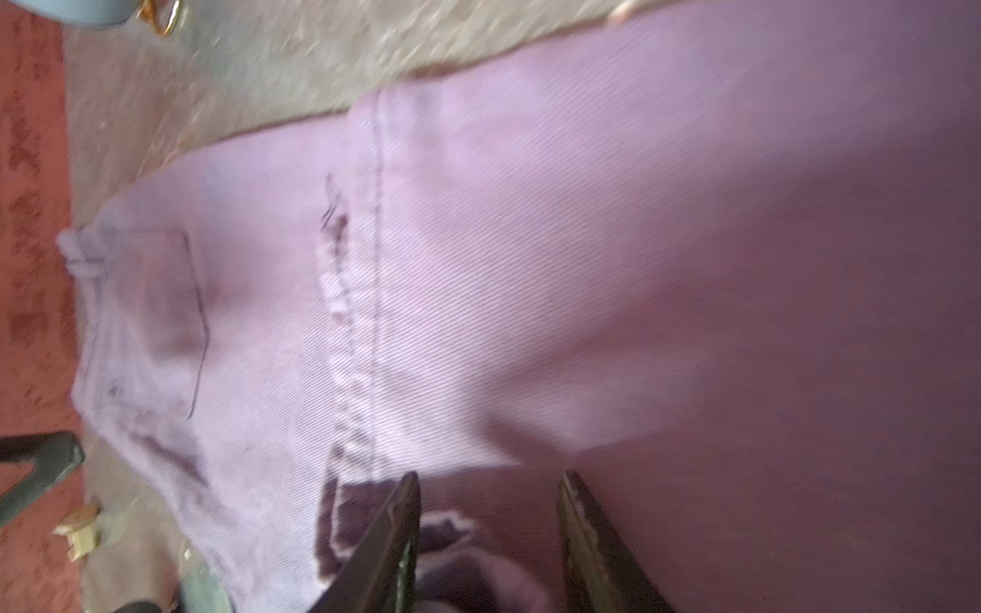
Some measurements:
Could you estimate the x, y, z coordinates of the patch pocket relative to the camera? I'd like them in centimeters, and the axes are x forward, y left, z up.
25.7, 25.4, -5.4
